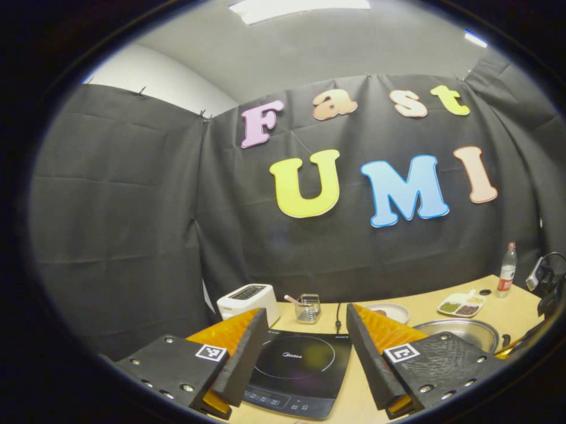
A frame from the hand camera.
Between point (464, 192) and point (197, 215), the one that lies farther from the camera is point (197, 215).
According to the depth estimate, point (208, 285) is one hundred two centimetres from the camera.
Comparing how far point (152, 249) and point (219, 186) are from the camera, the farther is point (219, 186).
